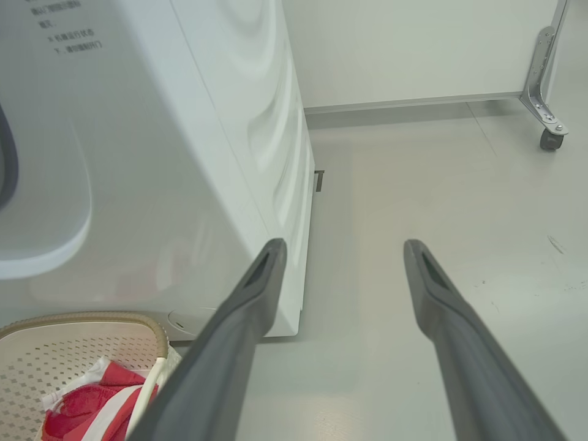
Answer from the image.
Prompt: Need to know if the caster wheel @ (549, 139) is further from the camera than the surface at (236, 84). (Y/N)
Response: Y

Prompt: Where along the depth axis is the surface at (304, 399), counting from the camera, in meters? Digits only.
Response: 0.408

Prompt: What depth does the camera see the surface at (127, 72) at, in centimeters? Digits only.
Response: 17.6

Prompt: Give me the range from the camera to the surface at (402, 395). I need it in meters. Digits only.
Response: 0.382

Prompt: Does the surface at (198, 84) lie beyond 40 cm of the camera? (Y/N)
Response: N

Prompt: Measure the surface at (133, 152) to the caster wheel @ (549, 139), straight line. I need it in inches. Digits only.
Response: 32.6

